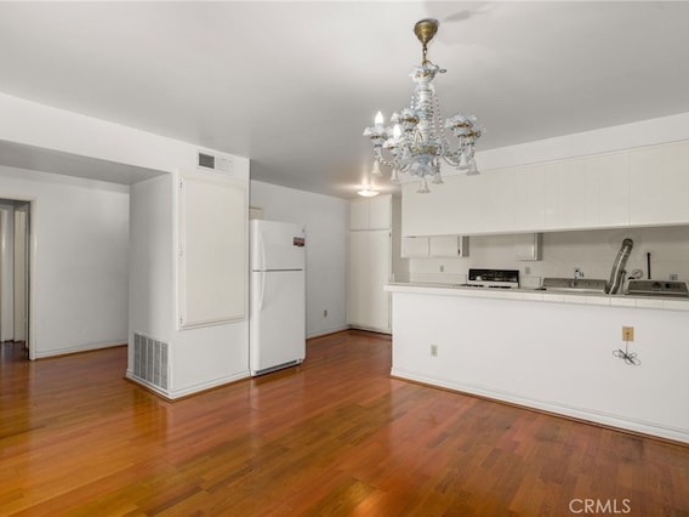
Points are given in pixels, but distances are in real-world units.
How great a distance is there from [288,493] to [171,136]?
3.14 meters

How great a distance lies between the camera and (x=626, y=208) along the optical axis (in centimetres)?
306

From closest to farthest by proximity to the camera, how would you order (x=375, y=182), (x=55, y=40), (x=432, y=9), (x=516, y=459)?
(x=432, y=9) < (x=55, y=40) < (x=516, y=459) < (x=375, y=182)

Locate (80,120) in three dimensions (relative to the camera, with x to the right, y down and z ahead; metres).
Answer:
(-2.09, -1.09, 2.96)

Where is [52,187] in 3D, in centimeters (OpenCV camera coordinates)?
(-396, -97, 508)

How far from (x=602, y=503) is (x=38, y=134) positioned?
438 cm

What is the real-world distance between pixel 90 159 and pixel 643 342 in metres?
4.68

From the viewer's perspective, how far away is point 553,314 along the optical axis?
127 inches

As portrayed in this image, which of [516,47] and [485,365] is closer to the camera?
[516,47]

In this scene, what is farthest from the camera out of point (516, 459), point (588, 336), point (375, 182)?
point (375, 182)

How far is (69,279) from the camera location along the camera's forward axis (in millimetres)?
5267

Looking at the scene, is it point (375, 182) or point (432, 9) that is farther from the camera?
point (375, 182)

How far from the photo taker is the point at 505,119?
119 inches

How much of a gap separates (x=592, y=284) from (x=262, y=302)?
351 cm

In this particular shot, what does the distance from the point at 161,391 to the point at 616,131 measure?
4.80m

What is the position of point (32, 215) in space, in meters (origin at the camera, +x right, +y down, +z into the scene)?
(-4.11, -0.57, 4.93)

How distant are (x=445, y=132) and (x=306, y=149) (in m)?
1.41

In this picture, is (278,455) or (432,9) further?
(278,455)

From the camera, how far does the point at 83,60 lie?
85.1 inches

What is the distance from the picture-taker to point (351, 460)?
245 centimetres

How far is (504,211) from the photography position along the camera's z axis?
3726mm

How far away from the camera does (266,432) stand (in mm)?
2853

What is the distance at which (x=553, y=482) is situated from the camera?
2.20 metres
